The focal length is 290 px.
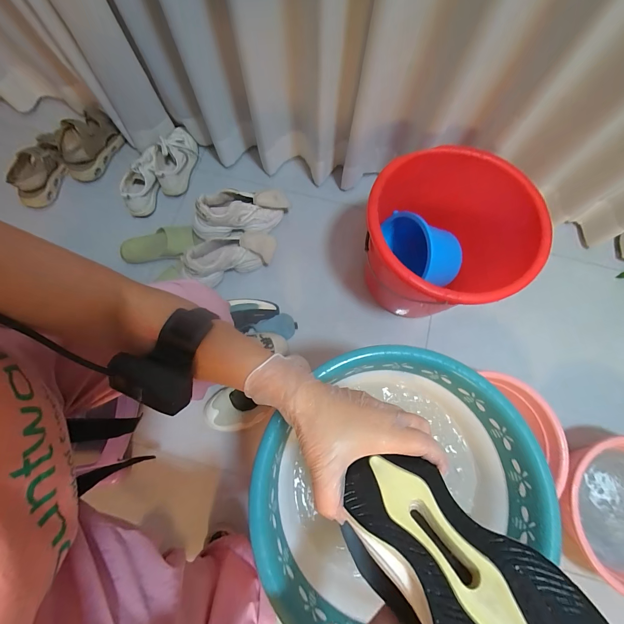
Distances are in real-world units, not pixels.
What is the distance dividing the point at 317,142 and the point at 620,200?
0.795 m

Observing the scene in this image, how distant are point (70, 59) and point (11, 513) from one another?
954mm

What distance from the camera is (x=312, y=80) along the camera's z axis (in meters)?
0.617

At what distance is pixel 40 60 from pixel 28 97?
0.186 meters

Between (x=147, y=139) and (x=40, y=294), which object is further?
(x=147, y=139)

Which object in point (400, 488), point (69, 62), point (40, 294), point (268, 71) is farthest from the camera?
point (69, 62)

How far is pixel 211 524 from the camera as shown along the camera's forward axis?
2.228ft

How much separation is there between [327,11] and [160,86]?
0.482 metres

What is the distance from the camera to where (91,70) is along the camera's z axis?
710mm

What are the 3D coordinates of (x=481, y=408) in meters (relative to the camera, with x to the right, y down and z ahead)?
(0.239, 0.136, 0.416)

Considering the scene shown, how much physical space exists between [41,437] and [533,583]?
0.366 m

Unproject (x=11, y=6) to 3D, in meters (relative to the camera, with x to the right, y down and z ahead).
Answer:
(-0.671, -0.681, 0.656)

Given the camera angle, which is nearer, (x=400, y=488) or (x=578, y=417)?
(x=400, y=488)

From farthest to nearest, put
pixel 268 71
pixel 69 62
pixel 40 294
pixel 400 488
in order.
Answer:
pixel 69 62 > pixel 268 71 > pixel 400 488 > pixel 40 294

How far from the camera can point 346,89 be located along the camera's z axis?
27.42 inches

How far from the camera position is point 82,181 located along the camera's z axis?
0.883 meters

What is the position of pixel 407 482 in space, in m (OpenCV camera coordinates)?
(0.081, 0.145, 0.249)

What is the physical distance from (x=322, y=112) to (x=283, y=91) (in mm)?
118

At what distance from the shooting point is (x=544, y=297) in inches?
33.91

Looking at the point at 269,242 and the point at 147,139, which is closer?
the point at 269,242

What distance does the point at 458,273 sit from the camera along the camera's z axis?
0.744 metres

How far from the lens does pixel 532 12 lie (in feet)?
1.621

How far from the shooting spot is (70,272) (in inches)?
8.76
